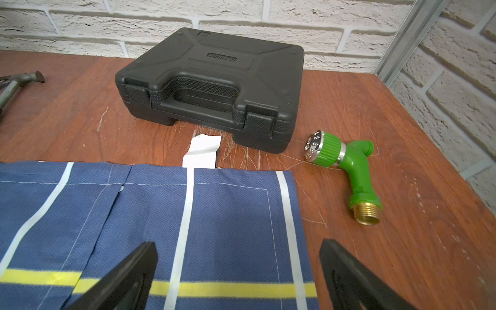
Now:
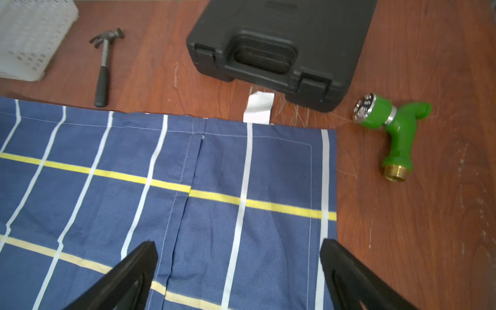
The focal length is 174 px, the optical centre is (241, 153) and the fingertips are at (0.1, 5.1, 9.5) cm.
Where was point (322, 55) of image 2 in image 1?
[264, 92]
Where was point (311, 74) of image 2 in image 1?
[256, 106]
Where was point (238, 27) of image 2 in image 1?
[178, 68]
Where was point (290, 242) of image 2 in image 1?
out of view
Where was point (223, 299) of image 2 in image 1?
out of view
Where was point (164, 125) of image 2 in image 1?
[63, 177]
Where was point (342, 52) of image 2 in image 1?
[283, 90]
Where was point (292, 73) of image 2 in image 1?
[236, 107]
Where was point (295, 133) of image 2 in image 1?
[247, 176]
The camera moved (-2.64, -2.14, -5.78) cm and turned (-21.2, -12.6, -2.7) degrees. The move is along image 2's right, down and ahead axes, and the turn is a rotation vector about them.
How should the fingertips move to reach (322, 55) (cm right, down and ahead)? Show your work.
Match in image 1: (264, 92)
Lens distortion: small
With the camera's turn undone = (264, 92) rotated by (21.2, 12.6, 2.7) degrees = (322, -1)
Parallax in y = -1 - 55 = -56 px
Pixels from centre = -1 - 153 = -154 px
Depth = (focal length * move down - pixels from centre * move ahead) / parallax = (174 * (-2.14) - (-154) * (-5.78)) / (-56) = (-372.36 - 890.12) / (-56) = -1262.48 / (-56) = 22.5 cm
Right of the camera ~ 10.5 cm
Down from the camera ~ -11.8 cm
From the fingertips = (right, down, depth) - fingertips = (10.5, -11.8, 22.5) - (0.1, 5.1, 9.5) = (10.4, -16.9, 13.0) cm
Between the fingers? no
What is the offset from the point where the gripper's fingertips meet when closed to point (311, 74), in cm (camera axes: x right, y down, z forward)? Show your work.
Match in image 1: (256, 106)
Lens distortion: small
With the camera's turn undone = (256, 106) rotated by (21.2, 12.6, 2.7) degrees = (308, 22)
Parallax in y = 22 - 74 = -52 px
Pixels from centre = 22 - 153 = -131 px
Depth = (focal length * move down - pixels from centre * move ahead) / parallax = (174 * (-2.14) - (-131) * (-5.78)) / (-52) = (-372.36 - 757.18) / (-52) = -1129.54 / (-52) = 21.7 cm
Right of the camera ~ 8.8 cm
Down from the camera ~ -9.2 cm
From the fingertips = (right, down, depth) - fingertips = (8.8, -9.2, 21.7) - (0.1, 5.1, 9.5) = (8.7, -14.3, 12.2) cm
Between the fingers? no
